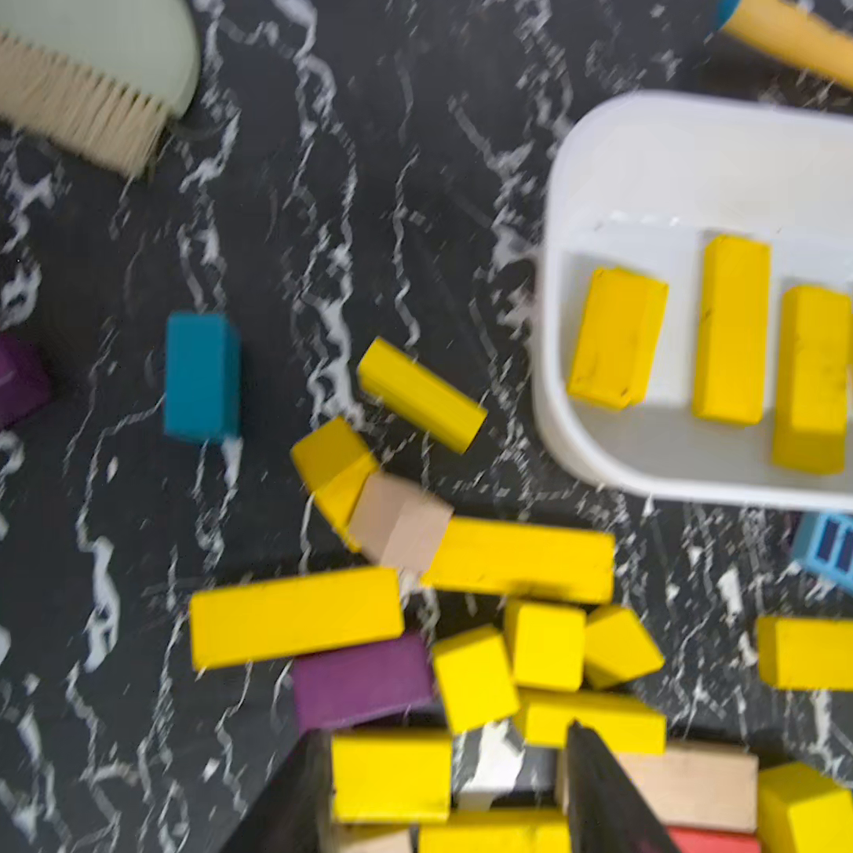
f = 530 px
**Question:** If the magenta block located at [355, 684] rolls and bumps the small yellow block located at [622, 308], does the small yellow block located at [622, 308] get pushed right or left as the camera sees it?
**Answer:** Right

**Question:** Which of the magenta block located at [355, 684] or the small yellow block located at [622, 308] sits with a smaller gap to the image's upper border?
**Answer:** The small yellow block

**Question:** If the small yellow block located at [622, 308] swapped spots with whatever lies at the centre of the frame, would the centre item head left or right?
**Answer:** Right

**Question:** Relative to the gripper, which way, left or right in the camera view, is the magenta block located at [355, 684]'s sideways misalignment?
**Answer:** Left

